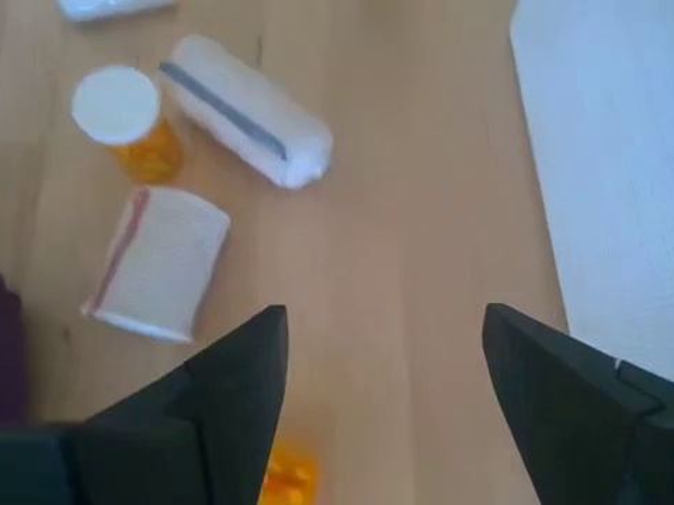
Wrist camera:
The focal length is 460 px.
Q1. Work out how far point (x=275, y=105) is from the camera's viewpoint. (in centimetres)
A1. About 27.1 centimetres.

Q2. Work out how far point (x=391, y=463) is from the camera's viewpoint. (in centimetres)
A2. About 25.4 centimetres.

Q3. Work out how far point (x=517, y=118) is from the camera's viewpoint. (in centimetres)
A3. About 32.3 centimetres.

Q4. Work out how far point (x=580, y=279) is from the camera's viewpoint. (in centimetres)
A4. About 27.3 centimetres.

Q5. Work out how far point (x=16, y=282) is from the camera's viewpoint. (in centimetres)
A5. About 27.7 centimetres.

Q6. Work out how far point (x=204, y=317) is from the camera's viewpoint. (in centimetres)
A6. About 27.4 centimetres.

